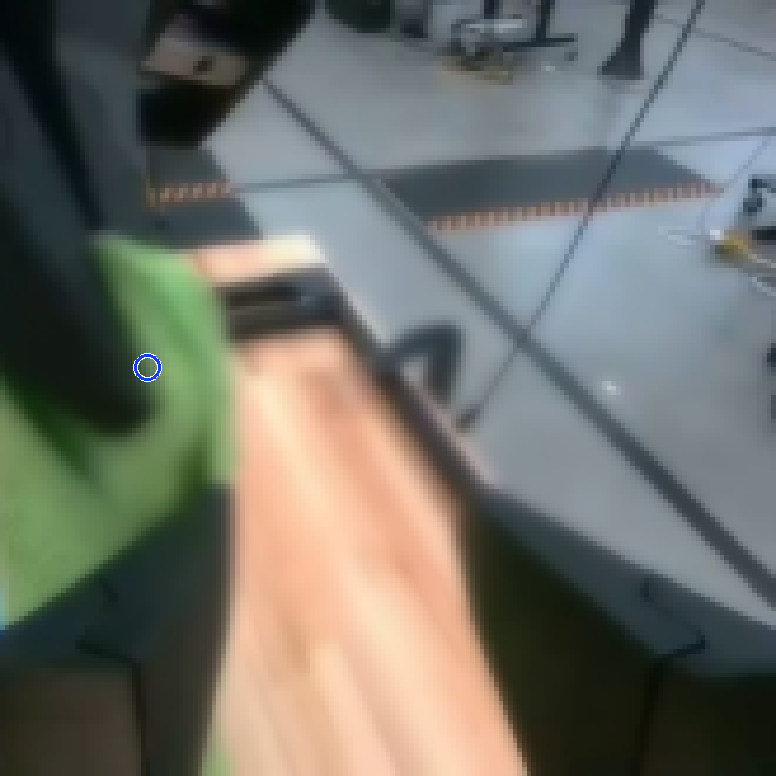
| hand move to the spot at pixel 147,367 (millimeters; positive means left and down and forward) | 31, -23, 1 |
